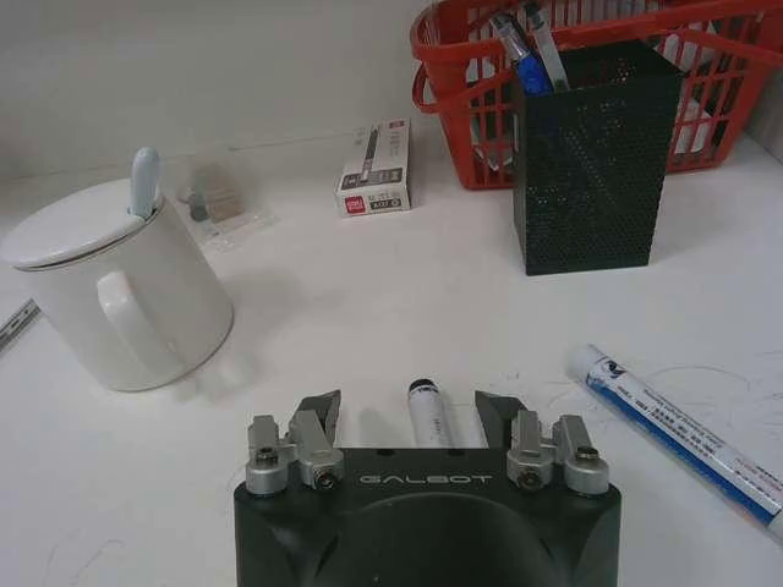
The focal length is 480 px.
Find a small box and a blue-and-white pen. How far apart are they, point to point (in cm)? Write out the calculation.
Small box: at (376, 184), depth ≈ 37.9 cm
Blue-and-white pen: at (679, 431), depth ≈ 18.7 cm
Offset in the image plane ≈ 18.8 cm
Depth offset = 37.9 − 18.7 = 19.2 cm
Distance = √(offset in the image plane² + depth offset²) = √(18.8² + 19.2²) = 26.9 cm
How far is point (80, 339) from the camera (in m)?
0.252
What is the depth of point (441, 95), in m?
0.334
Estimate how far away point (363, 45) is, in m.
0.471
